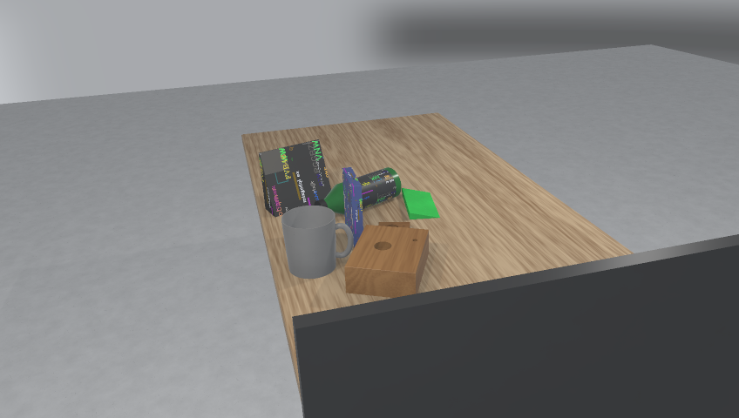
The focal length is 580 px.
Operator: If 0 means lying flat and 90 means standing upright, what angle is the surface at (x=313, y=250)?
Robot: approximately 88°
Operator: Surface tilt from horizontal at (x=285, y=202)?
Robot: approximately 68°
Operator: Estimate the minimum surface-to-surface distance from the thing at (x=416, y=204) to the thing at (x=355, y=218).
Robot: approximately 0.113 m
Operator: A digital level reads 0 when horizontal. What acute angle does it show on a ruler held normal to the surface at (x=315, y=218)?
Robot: approximately 2°
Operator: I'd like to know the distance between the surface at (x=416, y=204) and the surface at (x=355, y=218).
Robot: approximately 0.214 m
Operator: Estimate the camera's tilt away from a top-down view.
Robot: approximately 64°
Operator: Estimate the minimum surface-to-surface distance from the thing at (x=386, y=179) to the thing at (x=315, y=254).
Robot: approximately 0.113 m
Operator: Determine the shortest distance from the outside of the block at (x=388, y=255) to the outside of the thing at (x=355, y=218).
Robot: approximately 0.006 m
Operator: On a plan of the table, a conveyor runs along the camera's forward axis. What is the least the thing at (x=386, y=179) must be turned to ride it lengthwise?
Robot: approximately 52°
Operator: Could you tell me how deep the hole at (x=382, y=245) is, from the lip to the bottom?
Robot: approximately 0.012 m
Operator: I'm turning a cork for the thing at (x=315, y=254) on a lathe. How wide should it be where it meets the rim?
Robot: approximately 0.088 m
